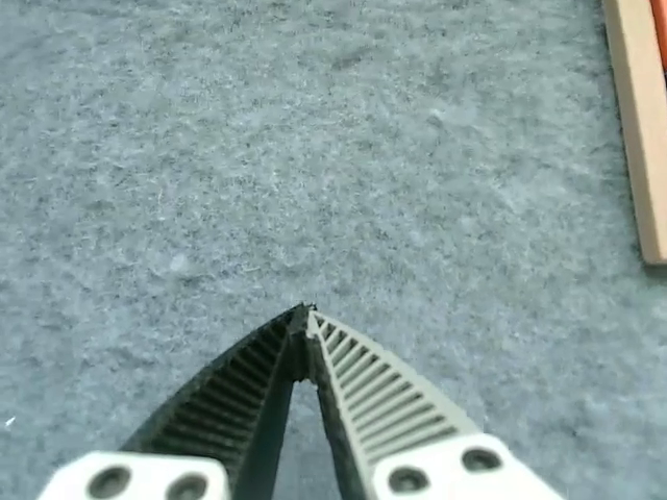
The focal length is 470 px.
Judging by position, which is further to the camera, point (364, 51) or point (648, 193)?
point (364, 51)

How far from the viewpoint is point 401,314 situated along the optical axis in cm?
14.4

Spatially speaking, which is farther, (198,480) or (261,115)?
(261,115)

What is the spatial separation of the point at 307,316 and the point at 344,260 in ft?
0.099

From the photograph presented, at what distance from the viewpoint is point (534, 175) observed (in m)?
0.151

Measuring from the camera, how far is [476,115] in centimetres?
15.6

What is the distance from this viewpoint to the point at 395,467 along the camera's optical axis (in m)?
0.073

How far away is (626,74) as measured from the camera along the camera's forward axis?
5.83 inches

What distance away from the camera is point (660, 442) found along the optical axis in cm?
13.2

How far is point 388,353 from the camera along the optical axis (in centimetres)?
10.7

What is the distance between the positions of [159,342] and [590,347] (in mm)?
130

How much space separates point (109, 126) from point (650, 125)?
175mm

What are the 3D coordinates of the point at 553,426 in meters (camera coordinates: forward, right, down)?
(0.135, 0.063, 0.050)

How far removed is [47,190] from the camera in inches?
6.33

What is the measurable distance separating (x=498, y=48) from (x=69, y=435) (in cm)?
18.6

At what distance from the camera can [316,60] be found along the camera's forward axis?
16.4 centimetres

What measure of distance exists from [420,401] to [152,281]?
0.098 m

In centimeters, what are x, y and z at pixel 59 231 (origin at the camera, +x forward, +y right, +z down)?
(15.7, -9.1, -0.6)

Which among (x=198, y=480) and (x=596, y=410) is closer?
(x=198, y=480)

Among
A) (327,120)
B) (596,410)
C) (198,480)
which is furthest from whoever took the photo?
(327,120)

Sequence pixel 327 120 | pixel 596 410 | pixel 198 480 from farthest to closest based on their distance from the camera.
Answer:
pixel 327 120 → pixel 596 410 → pixel 198 480

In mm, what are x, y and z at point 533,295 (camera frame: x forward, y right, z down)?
(143, 61, 13)

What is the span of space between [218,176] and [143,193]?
26 mm
